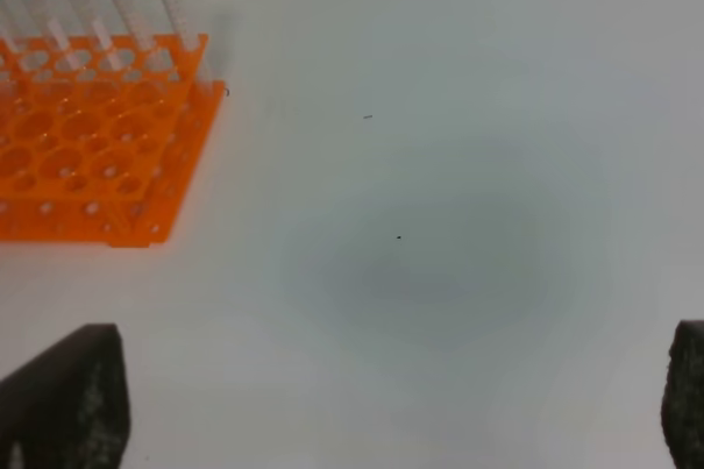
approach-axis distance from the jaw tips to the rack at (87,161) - 34.2 centimeters
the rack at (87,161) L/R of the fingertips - Left
